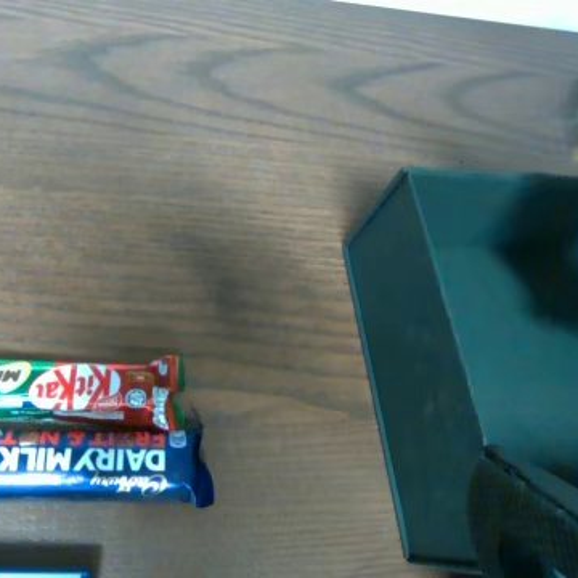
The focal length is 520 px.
Does the ray from the fingers go within 2 inches of the blue-wrapped chocolate bar at pixel (x=84, y=464)? -> No.
How far ahead of the fingertips, in the direction they point, is the blue-wrapped chocolate bar at pixel (x=84, y=464)? -> 4.0 inches.
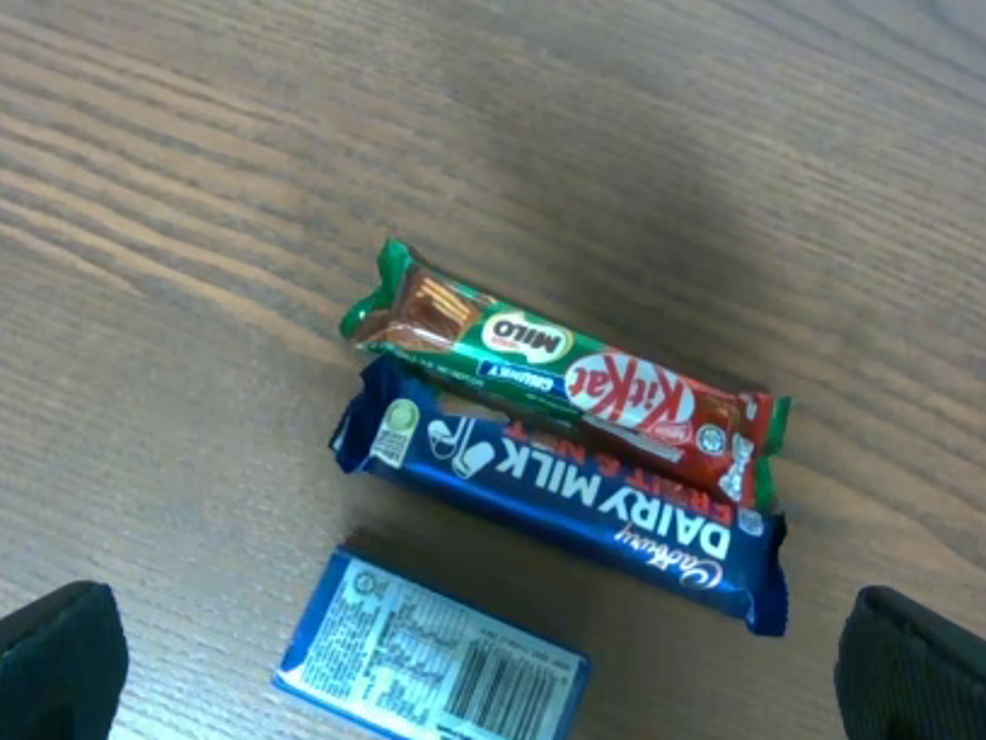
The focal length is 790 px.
Does the ray from the fingers go within 1.5 inches of the barcode packet at pixel (x=416, y=666)? -> No.
How far ahead of the fingertips, in the direction they point, is the barcode packet at pixel (x=416, y=666)? -> 3.0 inches.
